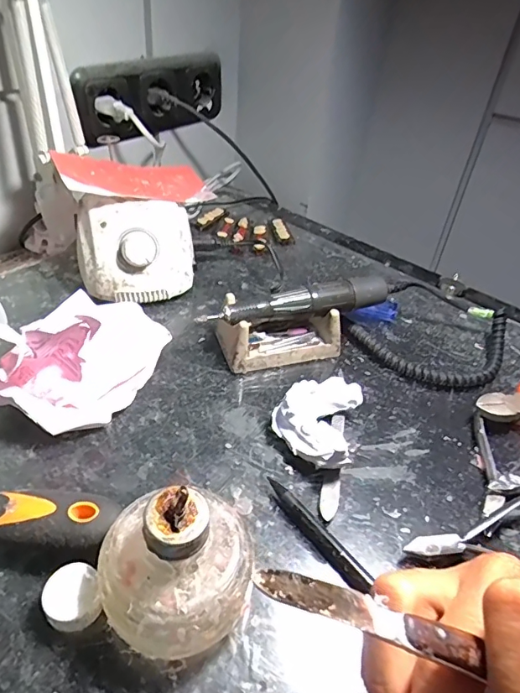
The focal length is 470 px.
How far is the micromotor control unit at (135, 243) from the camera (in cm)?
45.3
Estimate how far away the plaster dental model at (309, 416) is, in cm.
34.0
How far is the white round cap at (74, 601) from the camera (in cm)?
24.0
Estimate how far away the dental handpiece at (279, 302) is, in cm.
40.0
